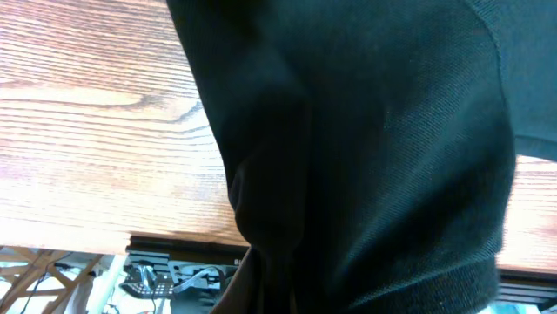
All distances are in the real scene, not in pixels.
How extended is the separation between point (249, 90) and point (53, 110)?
165 mm

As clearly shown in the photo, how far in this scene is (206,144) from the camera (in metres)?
0.231

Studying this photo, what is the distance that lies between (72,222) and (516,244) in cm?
50.9

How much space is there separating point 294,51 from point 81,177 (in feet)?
0.788

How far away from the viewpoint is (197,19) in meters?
0.156

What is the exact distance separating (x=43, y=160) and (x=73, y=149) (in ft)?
0.128

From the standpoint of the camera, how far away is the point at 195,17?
6.13 inches

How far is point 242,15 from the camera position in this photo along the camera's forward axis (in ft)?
0.508

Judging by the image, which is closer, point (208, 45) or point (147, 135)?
point (208, 45)

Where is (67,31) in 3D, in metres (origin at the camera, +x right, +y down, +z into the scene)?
(-0.130, -0.077, 0.171)

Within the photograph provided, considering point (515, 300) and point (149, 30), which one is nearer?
point (149, 30)

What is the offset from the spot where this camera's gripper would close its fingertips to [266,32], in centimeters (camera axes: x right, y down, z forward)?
(-0.6, -10.3, 6.1)

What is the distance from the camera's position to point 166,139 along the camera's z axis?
0.230 metres

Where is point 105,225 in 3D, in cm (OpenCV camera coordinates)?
(-20.2, 7.9, 32.6)

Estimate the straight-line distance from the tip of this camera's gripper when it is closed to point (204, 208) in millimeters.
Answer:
213

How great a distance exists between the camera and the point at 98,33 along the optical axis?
17.1 cm

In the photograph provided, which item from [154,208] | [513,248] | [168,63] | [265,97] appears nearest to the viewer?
[265,97]

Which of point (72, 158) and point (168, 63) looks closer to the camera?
point (168, 63)

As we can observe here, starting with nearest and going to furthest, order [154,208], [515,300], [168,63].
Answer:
1. [168,63]
2. [154,208]
3. [515,300]

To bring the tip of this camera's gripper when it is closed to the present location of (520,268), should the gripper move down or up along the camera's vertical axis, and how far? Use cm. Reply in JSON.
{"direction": "down", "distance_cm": 10.5}

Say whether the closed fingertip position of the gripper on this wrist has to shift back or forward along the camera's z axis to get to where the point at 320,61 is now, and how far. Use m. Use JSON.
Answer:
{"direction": "forward", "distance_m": 0.061}

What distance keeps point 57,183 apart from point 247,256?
0.288 m

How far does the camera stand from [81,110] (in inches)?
8.35

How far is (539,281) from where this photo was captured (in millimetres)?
365

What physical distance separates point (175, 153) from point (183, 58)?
0.288ft

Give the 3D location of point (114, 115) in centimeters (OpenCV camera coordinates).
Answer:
(-12.6, -3.2, 21.4)

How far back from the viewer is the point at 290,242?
0.300 ft
